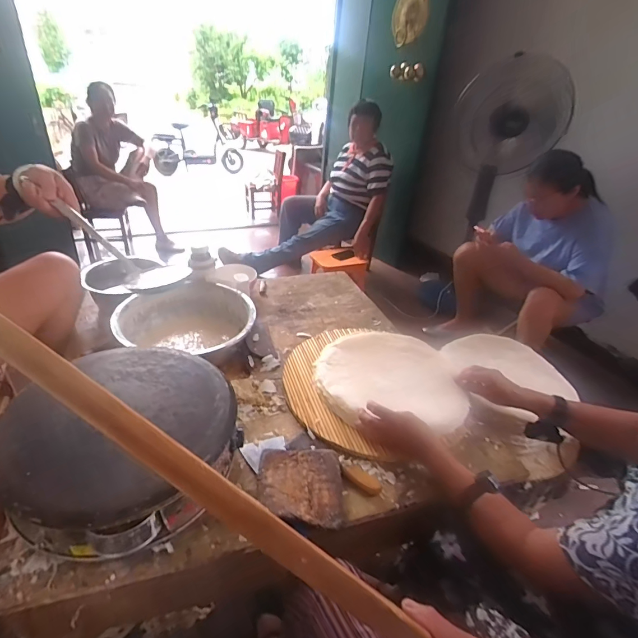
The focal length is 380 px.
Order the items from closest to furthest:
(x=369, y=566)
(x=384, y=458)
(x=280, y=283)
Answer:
(x=384, y=458) < (x=369, y=566) < (x=280, y=283)

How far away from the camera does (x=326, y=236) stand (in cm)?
253.4

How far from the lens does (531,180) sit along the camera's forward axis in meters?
1.45

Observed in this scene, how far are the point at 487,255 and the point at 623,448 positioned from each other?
0.93 m

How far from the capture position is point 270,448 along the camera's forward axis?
0.79m

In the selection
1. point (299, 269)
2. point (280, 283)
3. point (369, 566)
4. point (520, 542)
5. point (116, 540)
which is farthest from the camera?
point (299, 269)

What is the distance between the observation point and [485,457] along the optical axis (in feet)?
2.65

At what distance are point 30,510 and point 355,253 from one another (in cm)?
205.3

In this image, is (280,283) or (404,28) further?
(404,28)

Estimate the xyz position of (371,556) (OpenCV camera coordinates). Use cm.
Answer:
(13.7, 65.2, 108.0)

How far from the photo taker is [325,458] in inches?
29.47

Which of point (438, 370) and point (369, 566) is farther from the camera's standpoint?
point (369, 566)

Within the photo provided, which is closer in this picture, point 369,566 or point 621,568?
point 621,568

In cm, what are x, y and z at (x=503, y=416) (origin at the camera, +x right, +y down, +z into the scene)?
(44.7, 24.0, 99.5)

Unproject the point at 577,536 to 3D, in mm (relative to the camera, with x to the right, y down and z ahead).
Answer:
(348, 296, 562)

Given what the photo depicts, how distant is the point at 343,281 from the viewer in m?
1.45

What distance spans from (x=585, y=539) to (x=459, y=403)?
1.187 feet

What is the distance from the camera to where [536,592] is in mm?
625

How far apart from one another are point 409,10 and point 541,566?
253.9cm

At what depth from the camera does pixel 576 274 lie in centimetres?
135.8

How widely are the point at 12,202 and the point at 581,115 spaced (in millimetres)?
1901

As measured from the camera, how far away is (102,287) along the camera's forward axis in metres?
1.16

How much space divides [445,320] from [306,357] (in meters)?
1.18
